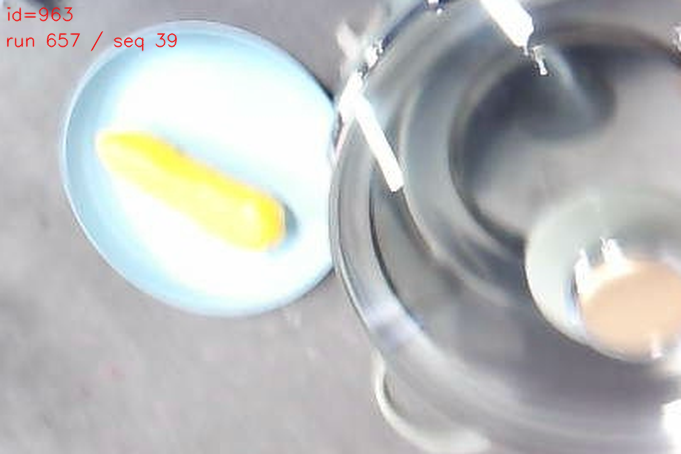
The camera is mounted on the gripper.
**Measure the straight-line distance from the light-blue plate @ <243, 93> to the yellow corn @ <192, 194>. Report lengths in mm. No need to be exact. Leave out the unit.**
72

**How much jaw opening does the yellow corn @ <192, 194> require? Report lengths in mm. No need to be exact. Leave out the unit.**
36

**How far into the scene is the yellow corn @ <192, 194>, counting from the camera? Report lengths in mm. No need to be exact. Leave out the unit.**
491

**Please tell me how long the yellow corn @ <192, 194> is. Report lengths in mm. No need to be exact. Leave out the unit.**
138

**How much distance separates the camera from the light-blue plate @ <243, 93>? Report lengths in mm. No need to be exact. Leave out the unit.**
488

